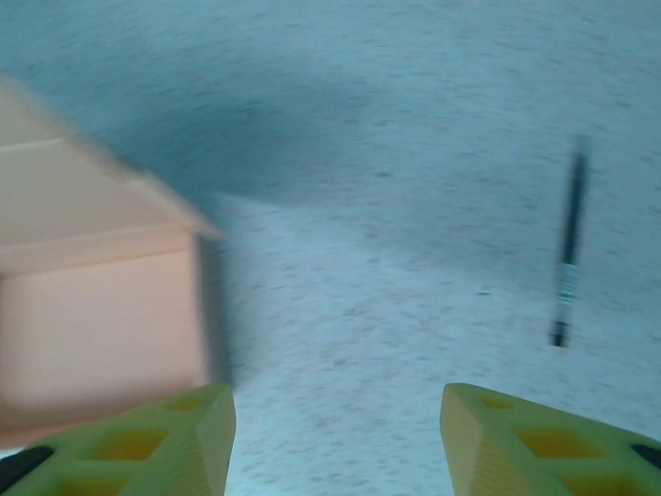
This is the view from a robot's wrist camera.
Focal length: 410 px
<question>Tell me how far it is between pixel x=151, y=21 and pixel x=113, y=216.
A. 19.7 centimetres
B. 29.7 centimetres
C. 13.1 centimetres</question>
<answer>A</answer>
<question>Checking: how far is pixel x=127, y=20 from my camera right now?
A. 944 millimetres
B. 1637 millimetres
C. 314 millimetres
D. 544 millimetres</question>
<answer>C</answer>
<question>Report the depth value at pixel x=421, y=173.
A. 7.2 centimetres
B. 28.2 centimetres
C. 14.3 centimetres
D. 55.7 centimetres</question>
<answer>B</answer>
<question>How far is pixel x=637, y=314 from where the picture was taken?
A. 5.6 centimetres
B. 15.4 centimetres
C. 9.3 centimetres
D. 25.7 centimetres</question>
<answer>D</answer>
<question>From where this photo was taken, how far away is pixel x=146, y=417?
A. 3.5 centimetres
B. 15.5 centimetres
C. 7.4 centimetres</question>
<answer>C</answer>
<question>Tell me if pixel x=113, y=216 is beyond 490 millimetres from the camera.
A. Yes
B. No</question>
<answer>B</answer>
